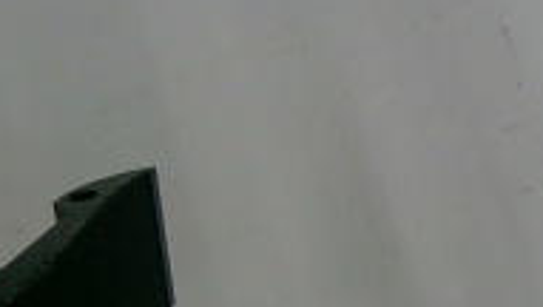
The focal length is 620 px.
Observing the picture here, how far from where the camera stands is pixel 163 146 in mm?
264

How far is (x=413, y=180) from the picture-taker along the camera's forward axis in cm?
25.1

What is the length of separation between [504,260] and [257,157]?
0.110m

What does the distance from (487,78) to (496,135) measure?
0.025 metres

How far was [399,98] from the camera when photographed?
25.8 cm

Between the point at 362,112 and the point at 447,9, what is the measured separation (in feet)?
0.198

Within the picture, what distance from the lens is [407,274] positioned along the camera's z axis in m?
0.245

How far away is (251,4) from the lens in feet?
0.892

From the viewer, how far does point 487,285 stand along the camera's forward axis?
24.0 cm

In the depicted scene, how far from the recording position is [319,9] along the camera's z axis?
26.8cm

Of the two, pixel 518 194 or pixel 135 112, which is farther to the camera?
pixel 135 112

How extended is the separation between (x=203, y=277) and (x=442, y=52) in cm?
13.6

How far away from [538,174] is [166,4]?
17.4 centimetres

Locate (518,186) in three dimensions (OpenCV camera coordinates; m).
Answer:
(0.103, 0.014, 0.246)

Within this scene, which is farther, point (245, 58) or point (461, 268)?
point (245, 58)

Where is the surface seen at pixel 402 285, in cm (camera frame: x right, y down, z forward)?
(5.3, 5.3, 24.4)

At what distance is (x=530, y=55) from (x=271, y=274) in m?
0.145

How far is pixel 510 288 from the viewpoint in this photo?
0.784 feet

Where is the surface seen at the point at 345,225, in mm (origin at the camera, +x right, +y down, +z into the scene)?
(30, 29, 251)

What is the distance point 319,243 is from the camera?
0.822 feet
